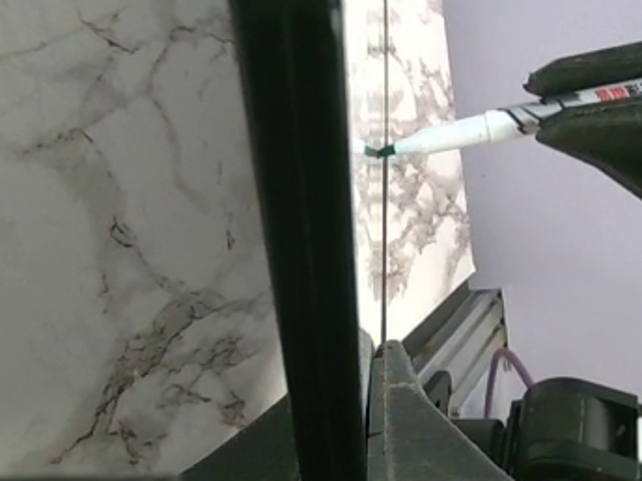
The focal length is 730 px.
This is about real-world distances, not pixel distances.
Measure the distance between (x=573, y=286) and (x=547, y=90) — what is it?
552 mm

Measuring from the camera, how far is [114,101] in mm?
270

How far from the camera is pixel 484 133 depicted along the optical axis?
216 millimetres

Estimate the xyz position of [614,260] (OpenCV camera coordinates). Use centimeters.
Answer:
(29.2, 1.9, 70.0)

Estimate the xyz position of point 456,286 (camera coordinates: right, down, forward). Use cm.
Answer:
(12.2, 4.1, 64.9)

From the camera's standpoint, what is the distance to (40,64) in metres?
0.241

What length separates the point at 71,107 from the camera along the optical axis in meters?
0.251

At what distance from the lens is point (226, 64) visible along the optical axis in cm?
33.8

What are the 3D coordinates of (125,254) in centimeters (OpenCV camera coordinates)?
(-6.9, 0.5, 26.8)

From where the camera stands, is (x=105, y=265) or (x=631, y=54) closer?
(x=631, y=54)

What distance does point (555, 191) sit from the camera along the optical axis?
0.706 m

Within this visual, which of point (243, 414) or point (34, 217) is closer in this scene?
point (34, 217)

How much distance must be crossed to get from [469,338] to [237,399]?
0.384 meters

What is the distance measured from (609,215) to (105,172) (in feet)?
1.827

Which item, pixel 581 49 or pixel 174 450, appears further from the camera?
pixel 581 49

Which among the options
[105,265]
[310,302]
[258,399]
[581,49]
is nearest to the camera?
[310,302]

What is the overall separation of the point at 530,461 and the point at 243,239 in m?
0.220

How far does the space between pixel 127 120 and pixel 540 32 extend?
514mm

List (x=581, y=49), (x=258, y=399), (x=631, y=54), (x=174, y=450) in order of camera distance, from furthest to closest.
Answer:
(x=581, y=49) > (x=258, y=399) > (x=174, y=450) > (x=631, y=54)

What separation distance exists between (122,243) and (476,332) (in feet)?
1.594

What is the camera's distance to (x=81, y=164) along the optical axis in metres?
0.252

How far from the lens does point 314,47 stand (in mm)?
51

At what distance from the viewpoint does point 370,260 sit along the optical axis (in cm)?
46.8
